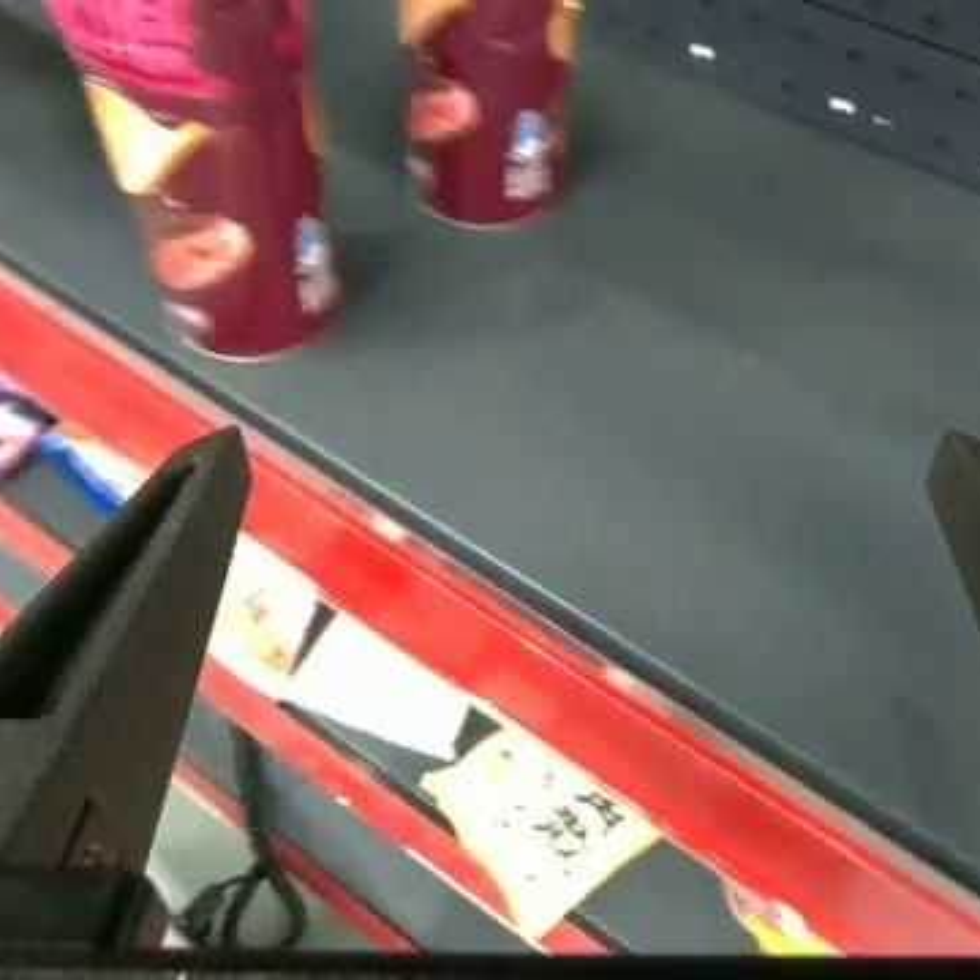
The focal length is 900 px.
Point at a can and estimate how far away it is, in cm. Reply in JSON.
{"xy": [202, 96], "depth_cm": 23.6}
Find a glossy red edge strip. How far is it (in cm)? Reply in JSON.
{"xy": [777, 845], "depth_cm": 25.0}
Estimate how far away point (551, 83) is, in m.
0.328
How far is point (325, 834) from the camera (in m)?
1.025
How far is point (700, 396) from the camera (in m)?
0.323
